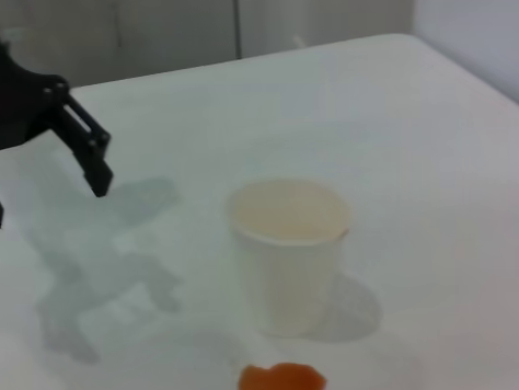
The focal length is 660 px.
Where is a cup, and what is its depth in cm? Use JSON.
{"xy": [289, 224], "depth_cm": 41.3}
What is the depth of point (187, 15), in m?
2.071
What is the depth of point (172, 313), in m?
0.448
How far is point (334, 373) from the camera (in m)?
0.398
